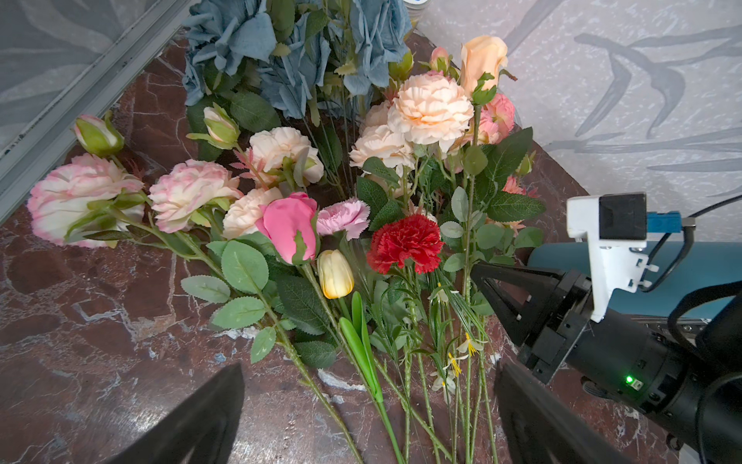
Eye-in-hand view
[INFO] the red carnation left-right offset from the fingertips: 33 millimetres right
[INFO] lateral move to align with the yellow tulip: 31 millimetres left
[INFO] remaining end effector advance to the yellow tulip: 133 millimetres
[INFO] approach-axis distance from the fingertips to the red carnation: 139 millimetres
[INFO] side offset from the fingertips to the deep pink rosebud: 69 millimetres left
